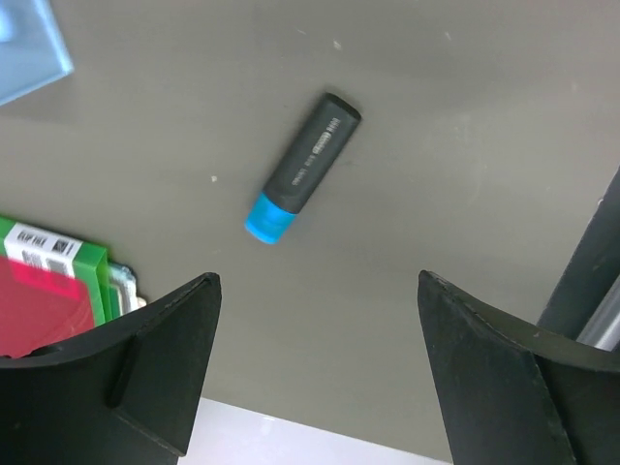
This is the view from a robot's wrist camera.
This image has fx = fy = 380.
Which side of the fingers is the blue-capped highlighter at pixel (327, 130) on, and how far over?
Right: 0.5 centimetres

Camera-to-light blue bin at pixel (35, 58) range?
20.9 centimetres

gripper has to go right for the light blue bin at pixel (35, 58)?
No

